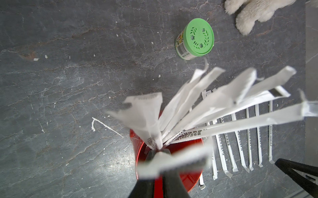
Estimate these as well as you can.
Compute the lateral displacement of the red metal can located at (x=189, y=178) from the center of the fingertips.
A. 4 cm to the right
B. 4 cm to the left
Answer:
A. 4 cm to the right
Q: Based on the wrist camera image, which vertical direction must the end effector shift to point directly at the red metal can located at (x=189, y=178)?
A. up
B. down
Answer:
B. down
